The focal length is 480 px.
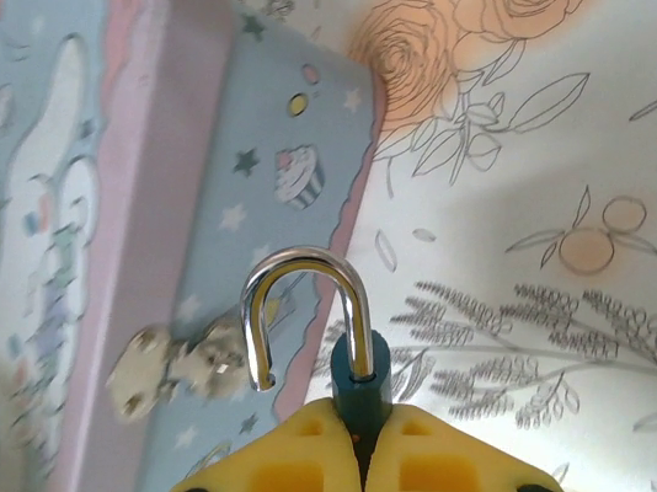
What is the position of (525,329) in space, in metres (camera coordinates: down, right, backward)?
(0.020, 0.049, -0.115)

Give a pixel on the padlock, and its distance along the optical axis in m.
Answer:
[361, 378], 0.083 m

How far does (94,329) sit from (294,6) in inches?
5.15

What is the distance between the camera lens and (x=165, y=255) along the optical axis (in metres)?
0.104

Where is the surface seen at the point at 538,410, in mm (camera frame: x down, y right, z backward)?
(40, 51, -112)

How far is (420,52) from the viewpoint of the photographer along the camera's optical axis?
0.451ft

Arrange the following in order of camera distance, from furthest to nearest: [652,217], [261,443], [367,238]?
[367,238] → [652,217] → [261,443]

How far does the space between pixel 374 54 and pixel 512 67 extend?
0.046 m

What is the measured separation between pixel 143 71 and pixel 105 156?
0.020m

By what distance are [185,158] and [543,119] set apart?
0.274ft

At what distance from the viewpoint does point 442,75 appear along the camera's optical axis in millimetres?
132

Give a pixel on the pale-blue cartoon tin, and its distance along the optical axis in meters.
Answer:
(242, 162), 0.111 meters

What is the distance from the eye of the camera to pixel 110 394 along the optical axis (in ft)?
0.344

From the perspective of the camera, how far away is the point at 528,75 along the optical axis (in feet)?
0.381

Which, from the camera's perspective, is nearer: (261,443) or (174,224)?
(261,443)

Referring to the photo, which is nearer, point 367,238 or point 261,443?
point 261,443

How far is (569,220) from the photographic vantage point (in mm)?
109

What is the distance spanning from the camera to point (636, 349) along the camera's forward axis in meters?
0.099

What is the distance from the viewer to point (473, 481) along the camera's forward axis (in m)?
0.065
